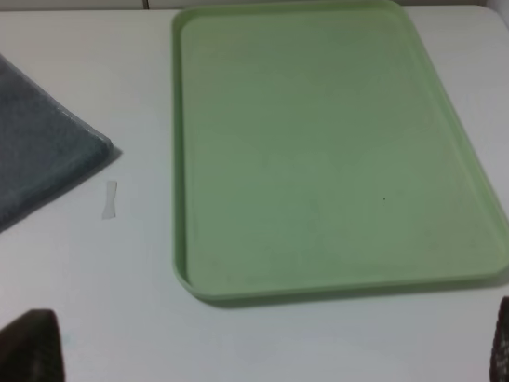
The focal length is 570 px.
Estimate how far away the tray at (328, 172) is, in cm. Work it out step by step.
Real size ≈ 26.7 cm
Edges: (175, 155), (465, 136)
Apparent size = sqrt((465 - 175)^2 + (155 - 136)^2) = 291 px
Distance from the camera = focal length * real size / apparent size = 570 * 26.7 / 291 = 52.3 cm
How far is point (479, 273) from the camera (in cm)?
43.7
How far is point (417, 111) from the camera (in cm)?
55.3
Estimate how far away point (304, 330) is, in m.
0.41
